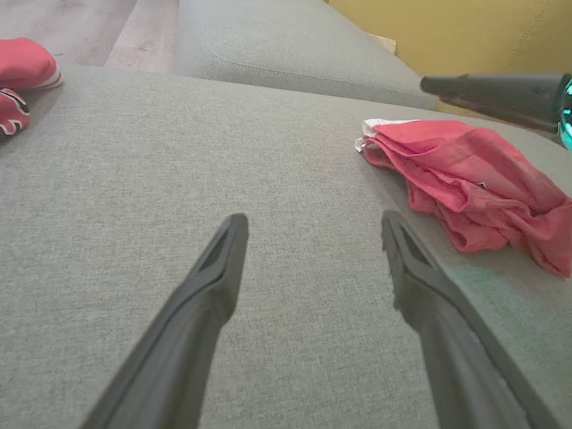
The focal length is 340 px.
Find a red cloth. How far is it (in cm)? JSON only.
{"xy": [496, 201], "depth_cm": 25.9}
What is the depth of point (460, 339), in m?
0.063
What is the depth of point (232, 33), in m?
0.680
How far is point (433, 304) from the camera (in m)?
0.072
